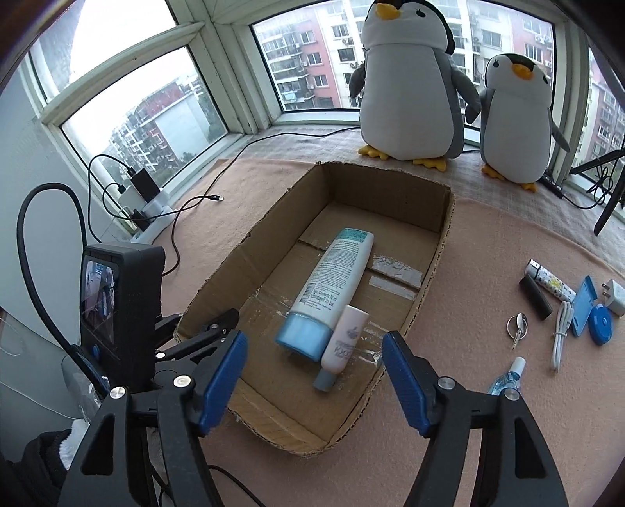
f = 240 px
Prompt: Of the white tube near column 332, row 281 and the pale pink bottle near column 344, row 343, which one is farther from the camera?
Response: The white tube.

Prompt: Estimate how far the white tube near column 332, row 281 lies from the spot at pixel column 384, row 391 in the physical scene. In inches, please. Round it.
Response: 4 inches.

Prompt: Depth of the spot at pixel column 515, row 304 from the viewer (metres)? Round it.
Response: 0.18 metres.

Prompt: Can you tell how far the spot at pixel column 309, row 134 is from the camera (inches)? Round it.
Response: 18 inches.

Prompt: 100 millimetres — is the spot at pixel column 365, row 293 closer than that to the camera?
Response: No.

